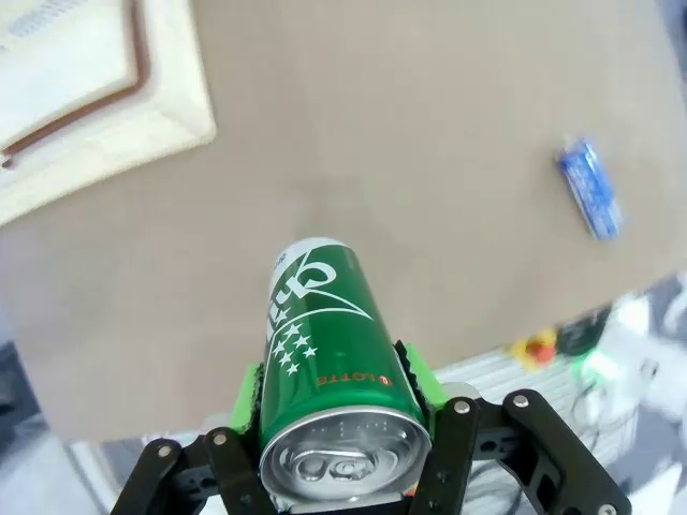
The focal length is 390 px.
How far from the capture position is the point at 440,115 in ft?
1.449

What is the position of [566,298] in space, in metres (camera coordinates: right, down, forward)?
(0.325, 0.051, 0.501)

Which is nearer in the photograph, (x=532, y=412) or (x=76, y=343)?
(x=532, y=412)

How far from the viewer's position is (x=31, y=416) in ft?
4.169

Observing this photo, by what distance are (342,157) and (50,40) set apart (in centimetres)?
45.6

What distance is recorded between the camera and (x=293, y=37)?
408 millimetres

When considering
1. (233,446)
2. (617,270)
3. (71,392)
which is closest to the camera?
(233,446)

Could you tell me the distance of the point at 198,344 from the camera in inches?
18.02

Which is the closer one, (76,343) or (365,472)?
(365,472)

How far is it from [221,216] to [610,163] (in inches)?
21.78

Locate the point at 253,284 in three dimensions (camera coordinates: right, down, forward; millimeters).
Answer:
(-106, 25, 454)

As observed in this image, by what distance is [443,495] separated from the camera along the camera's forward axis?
79 millimetres

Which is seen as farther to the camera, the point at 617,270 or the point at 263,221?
the point at 617,270

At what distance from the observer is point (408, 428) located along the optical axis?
102 millimetres

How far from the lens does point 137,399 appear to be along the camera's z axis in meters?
0.460

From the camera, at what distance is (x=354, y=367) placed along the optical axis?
0.111 metres

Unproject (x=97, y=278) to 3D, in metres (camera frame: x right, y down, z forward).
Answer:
(-0.317, 0.019, 0.432)

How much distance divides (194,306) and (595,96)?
0.633 meters

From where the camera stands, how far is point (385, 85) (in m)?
0.429

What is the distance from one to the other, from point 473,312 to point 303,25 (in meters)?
0.423

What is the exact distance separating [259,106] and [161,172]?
140 mm

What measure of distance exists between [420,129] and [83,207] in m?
0.435

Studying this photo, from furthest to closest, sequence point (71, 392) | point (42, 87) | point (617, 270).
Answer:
point (617, 270) → point (71, 392) → point (42, 87)
